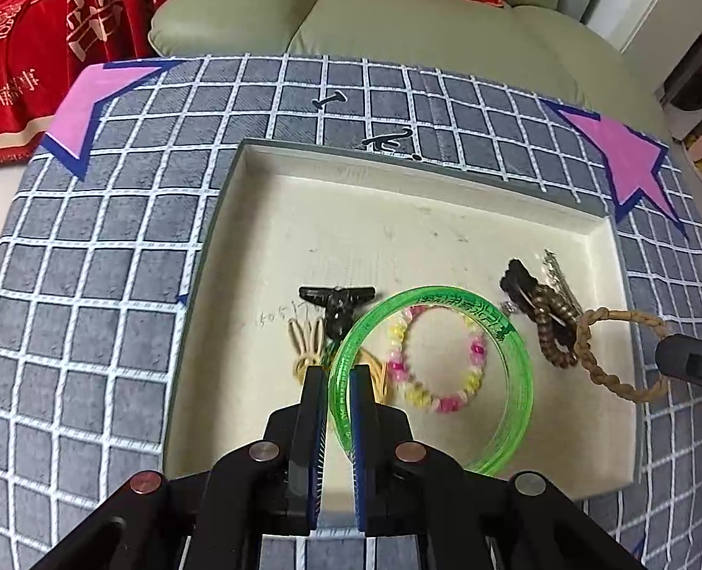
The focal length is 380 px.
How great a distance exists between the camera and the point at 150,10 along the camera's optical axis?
1.689 ft

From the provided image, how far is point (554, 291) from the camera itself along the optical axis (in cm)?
23.9

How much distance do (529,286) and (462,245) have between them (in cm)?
5.5

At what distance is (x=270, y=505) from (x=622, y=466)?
0.258m

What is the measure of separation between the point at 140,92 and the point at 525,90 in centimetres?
40.2

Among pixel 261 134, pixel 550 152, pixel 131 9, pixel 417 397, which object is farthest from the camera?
pixel 131 9

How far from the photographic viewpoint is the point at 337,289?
0.709ft

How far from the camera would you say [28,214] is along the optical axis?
219mm

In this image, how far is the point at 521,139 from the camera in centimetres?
32.2

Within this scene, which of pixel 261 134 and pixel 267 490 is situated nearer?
pixel 267 490

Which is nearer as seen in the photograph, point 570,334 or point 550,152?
point 570,334

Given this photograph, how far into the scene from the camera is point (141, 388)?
0.194 metres

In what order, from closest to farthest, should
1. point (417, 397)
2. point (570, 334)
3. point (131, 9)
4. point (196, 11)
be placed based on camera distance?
1. point (417, 397)
2. point (570, 334)
3. point (196, 11)
4. point (131, 9)

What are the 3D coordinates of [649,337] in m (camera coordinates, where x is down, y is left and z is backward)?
(0.047, -0.265, -0.261)

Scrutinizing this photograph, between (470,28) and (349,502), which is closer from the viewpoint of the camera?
(349,502)

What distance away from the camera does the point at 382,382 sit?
0.212 meters

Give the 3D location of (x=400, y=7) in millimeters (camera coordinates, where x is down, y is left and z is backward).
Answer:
(-524, -98, -582)

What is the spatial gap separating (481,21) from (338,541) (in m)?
0.840

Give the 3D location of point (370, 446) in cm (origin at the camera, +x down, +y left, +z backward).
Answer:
(3.6, -0.5, -7.9)

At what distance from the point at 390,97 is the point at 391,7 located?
0.445m

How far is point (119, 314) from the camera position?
0.208m

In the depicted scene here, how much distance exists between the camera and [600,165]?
0.332 m

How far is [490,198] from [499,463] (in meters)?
0.196
